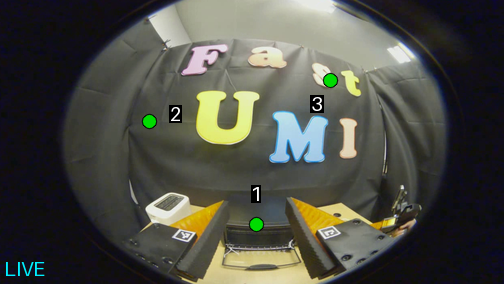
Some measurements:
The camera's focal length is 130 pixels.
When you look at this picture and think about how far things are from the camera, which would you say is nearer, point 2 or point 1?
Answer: The nearer one is point 1.
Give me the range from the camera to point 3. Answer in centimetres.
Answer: Around 70.1 cm.
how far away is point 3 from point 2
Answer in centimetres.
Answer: 128.3 cm or so.
